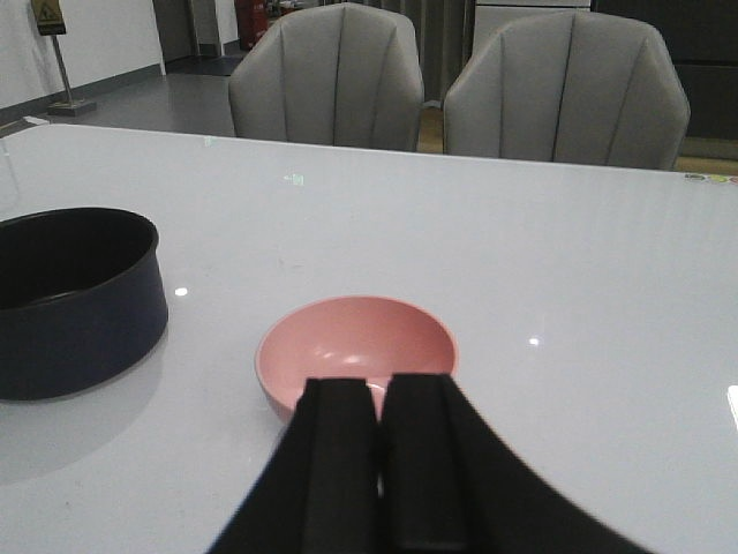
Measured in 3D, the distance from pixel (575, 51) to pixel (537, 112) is 6 inches.
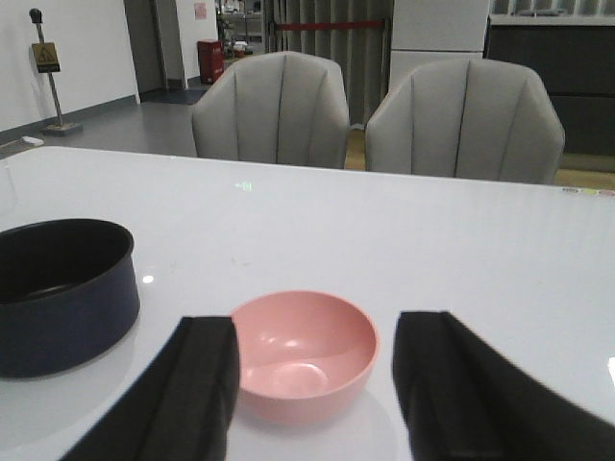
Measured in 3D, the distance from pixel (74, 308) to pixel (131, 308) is 3 inches.
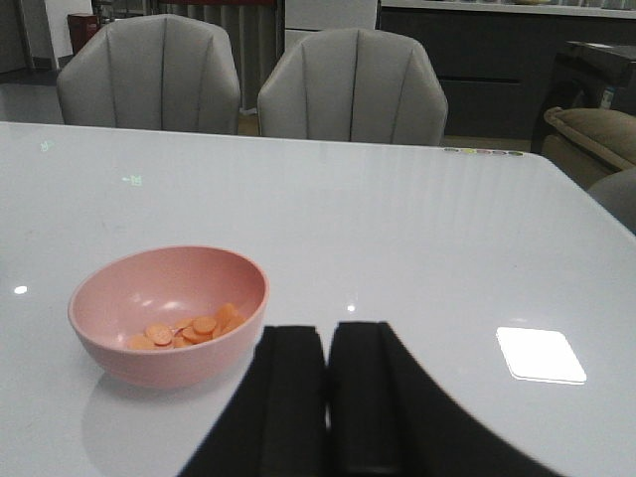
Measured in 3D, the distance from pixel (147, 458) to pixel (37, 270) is 10 inches.
